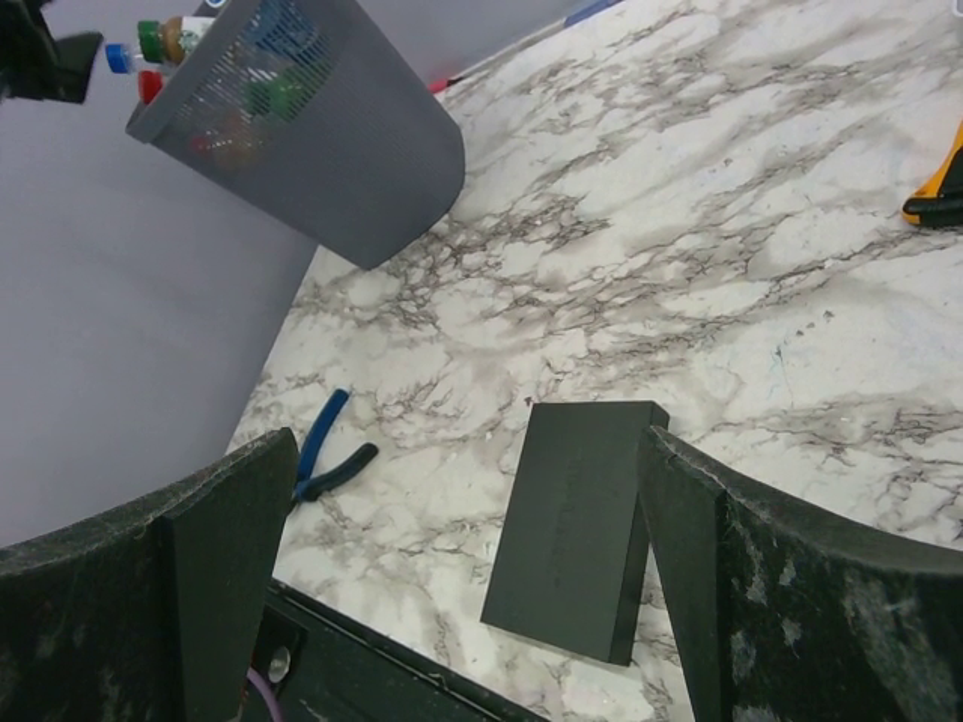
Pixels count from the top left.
**distance left right from fingers to the black slab at column 574, row 548?
(A) left by 61 millimeters
(B) right by 61 millimeters**
B

**Forward gap along the approach axis between gripper tips and the black slab at column 574, row 548?
(A) 69 millimeters
(B) 35 millimeters
(C) 139 millimeters**
A

